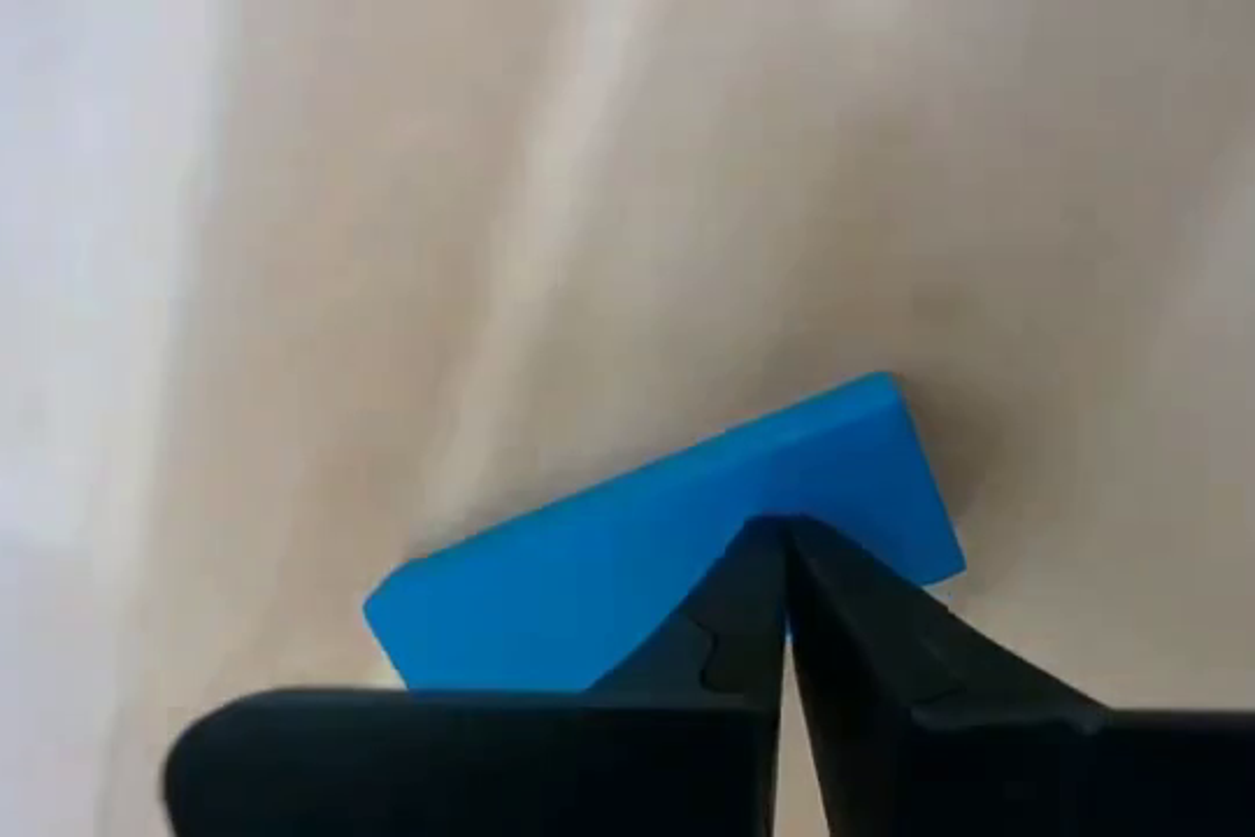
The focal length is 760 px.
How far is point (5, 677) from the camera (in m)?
0.13
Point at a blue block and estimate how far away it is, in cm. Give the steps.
Position in the image: (526, 607)
Endpoints: (403, 677), (927, 468)
Size in pixels = √((927 - 403)² + (677 - 468)²) = 564 px
True size ≈ 8.3 cm
Depth = focal length · true size / size in pixels = 760 · 8.3 / 564 = 11.2 cm
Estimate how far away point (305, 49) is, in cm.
9.2
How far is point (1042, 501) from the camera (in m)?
0.10
